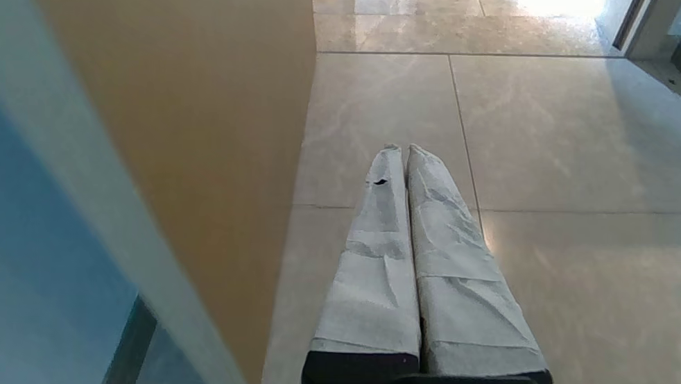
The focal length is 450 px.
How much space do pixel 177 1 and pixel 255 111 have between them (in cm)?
27.9

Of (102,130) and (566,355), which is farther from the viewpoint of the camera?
(566,355)

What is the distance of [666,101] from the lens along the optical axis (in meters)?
1.20

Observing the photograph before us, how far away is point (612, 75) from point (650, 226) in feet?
1.89

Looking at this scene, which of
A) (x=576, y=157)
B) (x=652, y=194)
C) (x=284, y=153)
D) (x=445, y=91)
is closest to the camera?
(x=284, y=153)

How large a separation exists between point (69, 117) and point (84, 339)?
0.47 m

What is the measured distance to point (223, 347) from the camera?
551mm

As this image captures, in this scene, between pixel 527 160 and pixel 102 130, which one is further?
pixel 527 160

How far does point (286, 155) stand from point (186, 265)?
502 mm

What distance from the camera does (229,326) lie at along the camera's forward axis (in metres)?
0.57

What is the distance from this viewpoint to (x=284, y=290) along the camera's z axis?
0.85 m

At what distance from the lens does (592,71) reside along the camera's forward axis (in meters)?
1.31

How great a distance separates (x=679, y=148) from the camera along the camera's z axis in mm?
1073

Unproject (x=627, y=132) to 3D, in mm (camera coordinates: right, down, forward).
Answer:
(737, -151, 1117)

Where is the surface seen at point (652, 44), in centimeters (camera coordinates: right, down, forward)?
(94.6, -44.8, 130.8)

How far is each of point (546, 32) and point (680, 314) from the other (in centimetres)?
101.4

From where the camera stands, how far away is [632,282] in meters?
0.83

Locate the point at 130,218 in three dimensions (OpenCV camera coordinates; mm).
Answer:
(-167, 21, 365)

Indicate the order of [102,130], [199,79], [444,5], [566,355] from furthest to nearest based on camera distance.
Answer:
[444,5], [566,355], [199,79], [102,130]

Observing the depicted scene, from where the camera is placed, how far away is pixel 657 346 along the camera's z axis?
75.2 centimetres

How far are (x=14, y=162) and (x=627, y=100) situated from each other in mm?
1372

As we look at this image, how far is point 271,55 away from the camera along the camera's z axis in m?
0.77
